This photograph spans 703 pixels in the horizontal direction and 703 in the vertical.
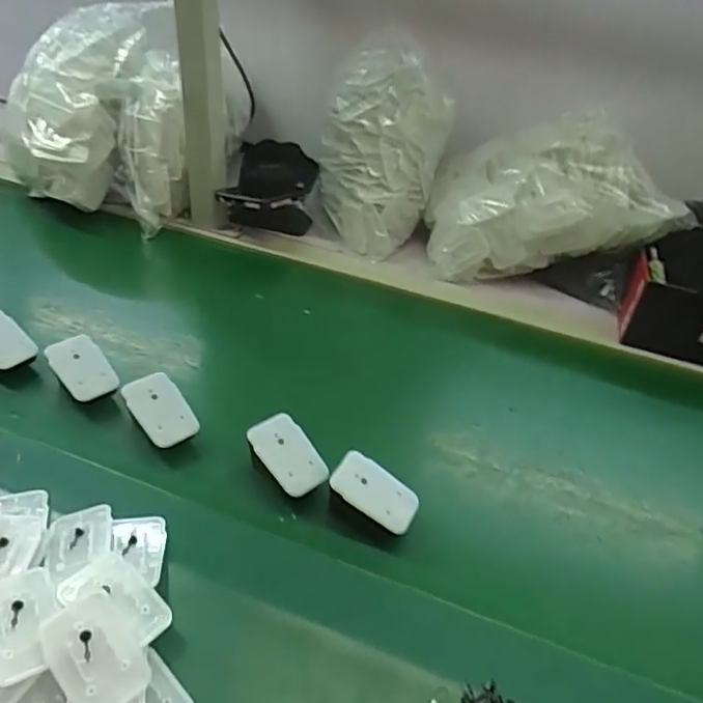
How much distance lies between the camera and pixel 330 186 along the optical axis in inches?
31.19

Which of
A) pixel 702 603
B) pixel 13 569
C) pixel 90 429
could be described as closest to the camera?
pixel 13 569

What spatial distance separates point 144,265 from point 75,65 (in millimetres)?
245

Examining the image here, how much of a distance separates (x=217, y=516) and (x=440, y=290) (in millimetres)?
423

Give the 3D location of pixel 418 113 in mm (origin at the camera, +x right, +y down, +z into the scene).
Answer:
(76, -271, 669)

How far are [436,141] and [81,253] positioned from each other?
1.620 feet

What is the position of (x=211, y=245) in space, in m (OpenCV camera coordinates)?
(-0.187, -0.142, 0.783)

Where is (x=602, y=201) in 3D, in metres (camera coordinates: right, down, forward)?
(0.290, -0.173, 0.678)

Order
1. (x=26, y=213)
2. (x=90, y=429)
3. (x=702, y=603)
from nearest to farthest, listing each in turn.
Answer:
(x=90, y=429), (x=702, y=603), (x=26, y=213)

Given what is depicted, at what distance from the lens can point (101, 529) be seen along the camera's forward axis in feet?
1.401

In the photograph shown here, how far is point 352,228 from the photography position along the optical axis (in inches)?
30.67

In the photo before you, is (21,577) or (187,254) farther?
(187,254)

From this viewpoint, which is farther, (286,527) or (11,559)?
(286,527)

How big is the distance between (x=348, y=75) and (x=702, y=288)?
18.23 inches

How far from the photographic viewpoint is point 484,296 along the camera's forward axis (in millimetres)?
749

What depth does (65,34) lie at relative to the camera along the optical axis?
0.712m

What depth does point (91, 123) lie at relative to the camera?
2.217 ft

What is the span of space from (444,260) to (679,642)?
0.492 metres

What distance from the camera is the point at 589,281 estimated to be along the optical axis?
723 millimetres

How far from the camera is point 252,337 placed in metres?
0.737

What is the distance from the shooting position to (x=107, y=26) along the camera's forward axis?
700 millimetres

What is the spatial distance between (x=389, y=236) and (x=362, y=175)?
0.088 m
